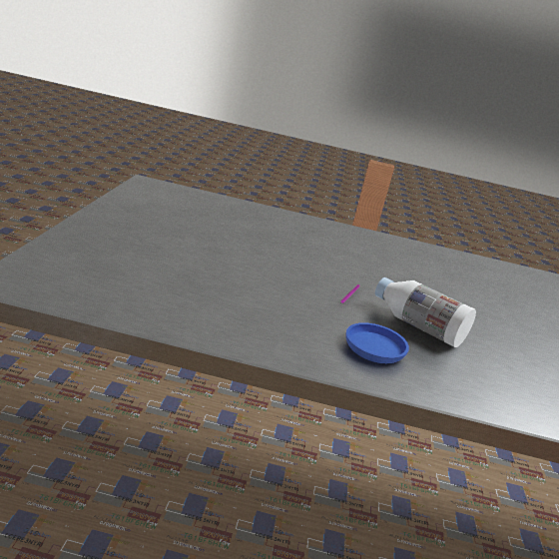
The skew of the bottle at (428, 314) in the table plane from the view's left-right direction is 40 deg.
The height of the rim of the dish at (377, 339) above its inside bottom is 1.0 cm.
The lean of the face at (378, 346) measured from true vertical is 90 deg.
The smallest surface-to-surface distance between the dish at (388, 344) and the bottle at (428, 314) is 4.4 cm.
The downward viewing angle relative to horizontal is 25 deg.
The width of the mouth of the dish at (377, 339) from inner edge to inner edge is 7.4 cm.
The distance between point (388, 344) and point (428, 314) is 7.4 cm.
